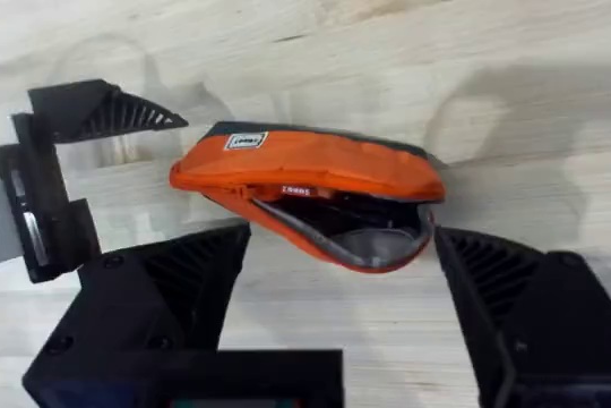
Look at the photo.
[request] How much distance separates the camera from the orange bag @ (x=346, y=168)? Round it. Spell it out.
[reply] Twenty-nine centimetres
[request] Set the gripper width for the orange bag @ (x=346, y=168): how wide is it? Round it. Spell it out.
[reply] Nine centimetres
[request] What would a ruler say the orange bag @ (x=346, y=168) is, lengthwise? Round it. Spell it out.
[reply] Twenty-one centimetres
